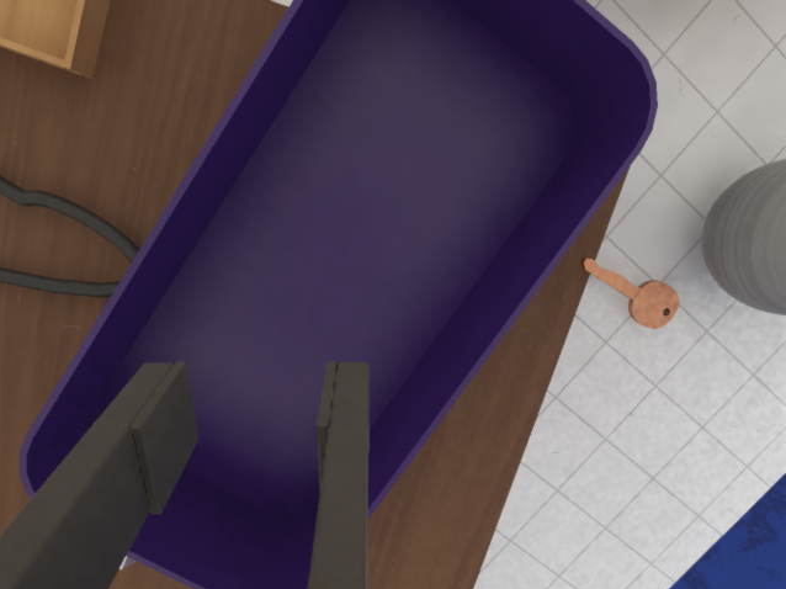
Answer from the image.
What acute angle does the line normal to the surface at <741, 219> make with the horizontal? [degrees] 13
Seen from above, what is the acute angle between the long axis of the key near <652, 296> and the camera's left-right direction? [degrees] 31
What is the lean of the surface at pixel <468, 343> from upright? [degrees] 0
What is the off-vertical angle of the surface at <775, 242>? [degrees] 40
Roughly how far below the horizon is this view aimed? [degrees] 78
